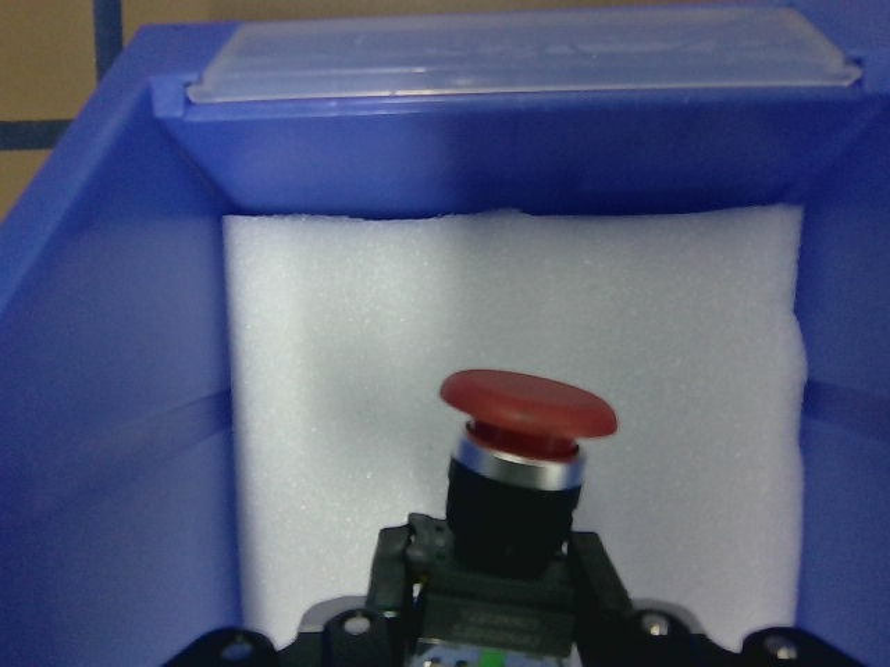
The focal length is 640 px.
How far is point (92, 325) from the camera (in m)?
0.131
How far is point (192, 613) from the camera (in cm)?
17.2
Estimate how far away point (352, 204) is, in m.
0.192
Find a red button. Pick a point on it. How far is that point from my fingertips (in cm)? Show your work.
Where the fingertips would meet: at (498, 567), depth ≈ 16.0 cm
Red button: at (526, 416), depth ≈ 13.3 cm
Forward = object depth − fingertip depth = 13.3 − 16.0 = -2.7 cm
Right of the fingertips ≈ 0.4 cm
Down from the fingertips ≈ -4.1 cm
Distance = √(forward² + right² + down²) = √((-2.7)² + 0.4² + (-4.1)²) = 4.9 cm
